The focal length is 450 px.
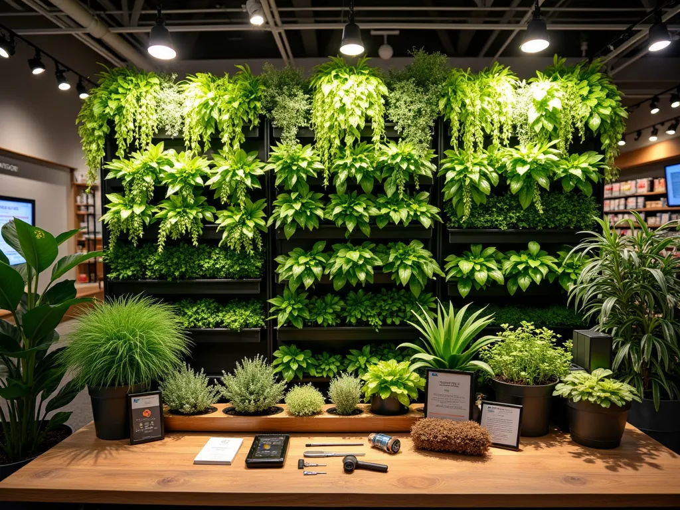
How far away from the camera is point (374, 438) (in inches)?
88.1

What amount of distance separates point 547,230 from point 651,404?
134 cm

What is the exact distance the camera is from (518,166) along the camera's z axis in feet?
10.6

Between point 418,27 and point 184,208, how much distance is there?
3908mm

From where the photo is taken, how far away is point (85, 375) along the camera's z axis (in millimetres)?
2328

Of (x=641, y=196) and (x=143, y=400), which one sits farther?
(x=641, y=196)

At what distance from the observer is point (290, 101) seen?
3.30 metres

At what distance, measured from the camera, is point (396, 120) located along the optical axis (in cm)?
331

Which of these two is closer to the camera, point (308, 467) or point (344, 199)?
point (308, 467)

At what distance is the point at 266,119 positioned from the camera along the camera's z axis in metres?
3.45

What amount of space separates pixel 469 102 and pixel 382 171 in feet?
2.58

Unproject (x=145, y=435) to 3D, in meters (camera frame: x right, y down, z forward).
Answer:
(-1.00, 0.93, 2.32)

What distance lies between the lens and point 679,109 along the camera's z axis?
8.59 metres

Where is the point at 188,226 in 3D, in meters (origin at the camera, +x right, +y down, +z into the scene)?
(-1.12, -0.21, 3.30)

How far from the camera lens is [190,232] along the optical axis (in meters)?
3.36

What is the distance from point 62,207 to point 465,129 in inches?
291

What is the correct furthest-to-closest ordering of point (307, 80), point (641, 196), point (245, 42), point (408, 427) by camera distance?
point (641, 196), point (245, 42), point (307, 80), point (408, 427)

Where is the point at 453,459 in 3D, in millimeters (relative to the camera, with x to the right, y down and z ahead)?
(529, 954, 2098)

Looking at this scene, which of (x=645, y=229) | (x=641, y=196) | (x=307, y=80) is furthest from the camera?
(x=641, y=196)

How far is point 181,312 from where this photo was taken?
3475 mm

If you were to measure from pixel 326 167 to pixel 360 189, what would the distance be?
0.46 meters

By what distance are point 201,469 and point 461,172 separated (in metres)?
2.49

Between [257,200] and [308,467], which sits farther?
[257,200]
